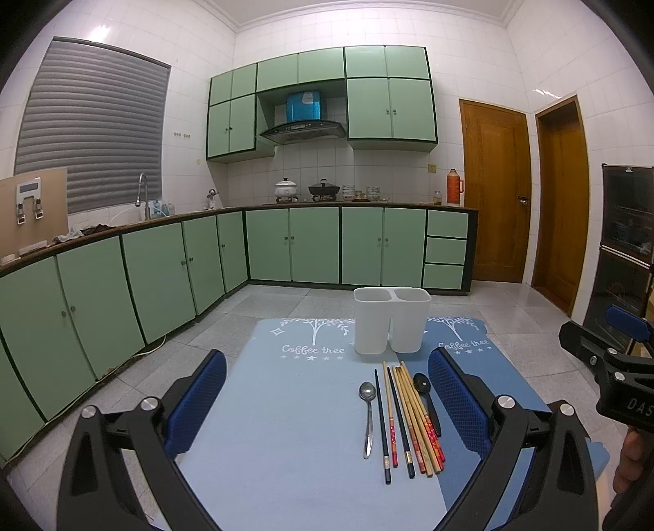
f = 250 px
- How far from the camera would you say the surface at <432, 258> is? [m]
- About 1.996 meters
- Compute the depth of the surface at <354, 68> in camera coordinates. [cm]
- About 167.7 centimeters
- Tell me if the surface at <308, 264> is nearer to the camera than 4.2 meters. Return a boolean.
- True
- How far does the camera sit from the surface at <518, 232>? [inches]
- About 85.8 inches
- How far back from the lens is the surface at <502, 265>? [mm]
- About 2336 millimeters
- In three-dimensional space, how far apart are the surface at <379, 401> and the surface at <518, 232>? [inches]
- About 111.9 inches
